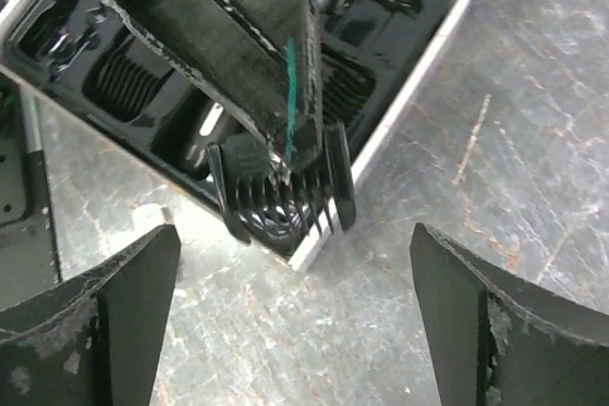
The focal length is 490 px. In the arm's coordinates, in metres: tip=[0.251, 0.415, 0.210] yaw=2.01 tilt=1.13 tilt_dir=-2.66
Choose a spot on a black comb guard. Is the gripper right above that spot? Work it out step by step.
Black comb guard: at (279, 197)
Spot straight below the gripper: (328, 275)
Error right in the picture ≈ -0.007 m
Error up in the picture ≈ 0.016 m
Picture right, in the arm's axes = (cos(yaw), sin(yaw)) = (cos(2.01), sin(2.01)) = (-0.425, 0.905)
Picture up, in the arm's axes = (-sin(yaw), cos(yaw)) = (-0.905, -0.425)
Move = error right × picture right + error up × picture up = -0.007 × (-0.425, 0.905) + 0.016 × (-0.905, -0.425) = (-0.012, -0.013) m
Target = tip + move = (0.251, 0.415) + (-0.012, -0.013) = (0.239, 0.402) m
Length of the move = √((-0.012)² + (-0.013)²) = 0.018 m
Lined up (within 0.02 m)? 0.018 < 0.02, so yes
